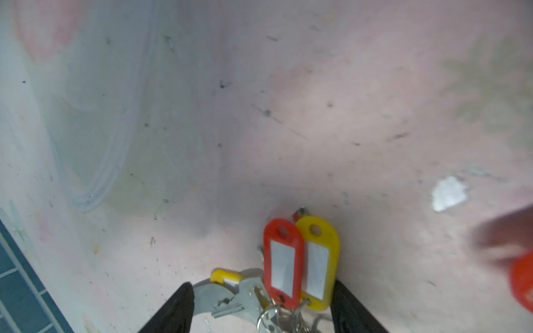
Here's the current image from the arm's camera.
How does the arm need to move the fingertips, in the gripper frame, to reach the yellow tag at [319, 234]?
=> Right 0.03 m, up 0.03 m, forward 0.01 m.
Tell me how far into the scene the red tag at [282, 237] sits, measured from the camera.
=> 0.09 m.
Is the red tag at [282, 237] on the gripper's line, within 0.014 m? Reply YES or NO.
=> NO.
